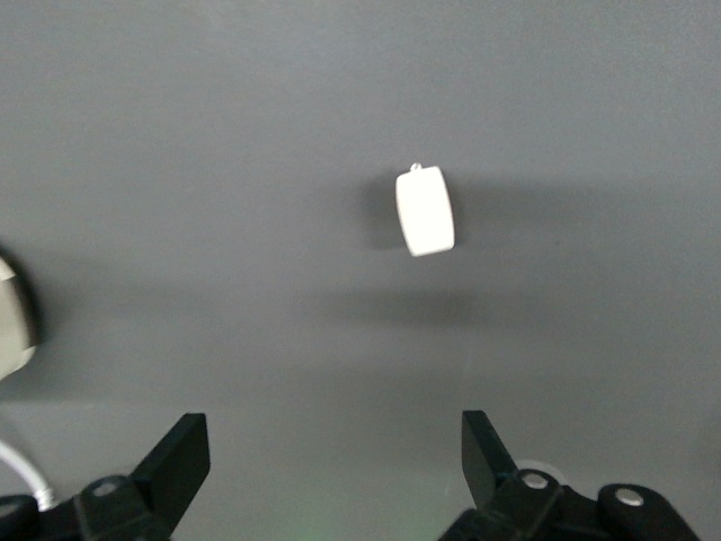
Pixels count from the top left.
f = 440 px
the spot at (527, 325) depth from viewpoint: 399 mm
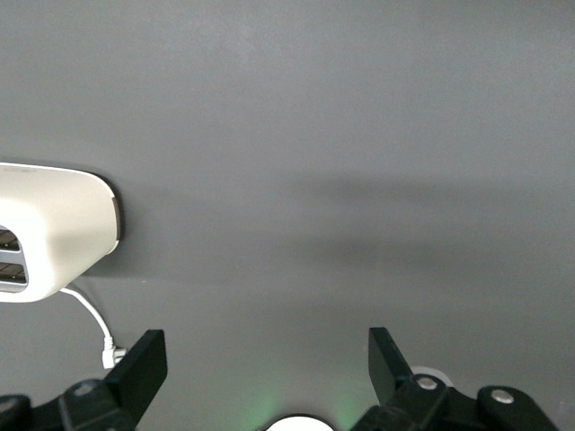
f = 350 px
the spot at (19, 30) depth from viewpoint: 454 mm
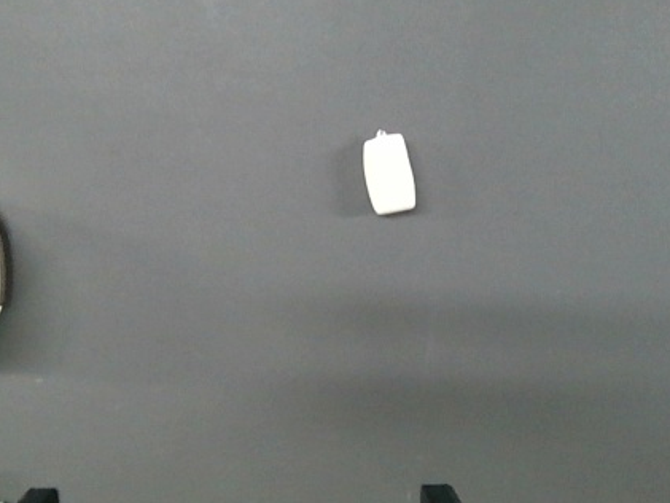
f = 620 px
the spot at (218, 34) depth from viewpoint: 525 mm
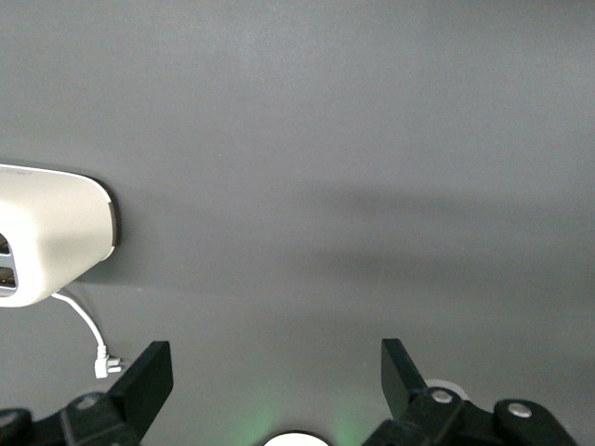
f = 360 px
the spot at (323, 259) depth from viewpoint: 542 mm
